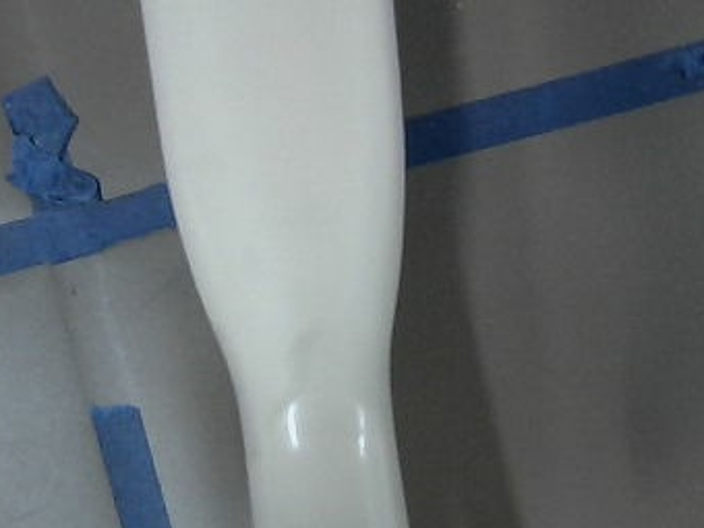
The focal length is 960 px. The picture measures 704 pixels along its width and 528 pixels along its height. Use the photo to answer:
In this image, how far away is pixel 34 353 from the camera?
196 millimetres

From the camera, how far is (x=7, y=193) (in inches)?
7.67

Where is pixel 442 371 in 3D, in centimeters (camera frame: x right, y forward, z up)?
(1.9, 20.2, -2.3)

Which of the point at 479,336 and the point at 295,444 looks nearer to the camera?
the point at 295,444

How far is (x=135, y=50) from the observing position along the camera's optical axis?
0.643 ft

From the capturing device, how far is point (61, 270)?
196mm

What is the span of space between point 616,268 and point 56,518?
12.8 centimetres

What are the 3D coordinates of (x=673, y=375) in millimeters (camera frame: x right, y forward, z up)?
(68, 205, -24)

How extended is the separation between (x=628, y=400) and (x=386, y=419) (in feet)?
0.24

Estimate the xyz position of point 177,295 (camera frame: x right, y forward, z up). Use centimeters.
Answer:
(-3.6, 19.8, -0.6)

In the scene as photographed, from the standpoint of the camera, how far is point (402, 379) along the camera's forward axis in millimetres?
201

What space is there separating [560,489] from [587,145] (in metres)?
0.07

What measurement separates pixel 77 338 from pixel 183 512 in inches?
1.68

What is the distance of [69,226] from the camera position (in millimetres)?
196

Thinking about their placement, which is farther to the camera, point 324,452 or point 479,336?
point 479,336

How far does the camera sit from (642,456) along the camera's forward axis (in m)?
0.20

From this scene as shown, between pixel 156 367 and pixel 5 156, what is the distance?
53 mm

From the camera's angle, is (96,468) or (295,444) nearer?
(295,444)

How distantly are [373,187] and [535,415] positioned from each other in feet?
0.25

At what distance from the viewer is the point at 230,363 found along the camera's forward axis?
6.03 inches

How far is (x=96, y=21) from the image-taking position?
0.641 feet
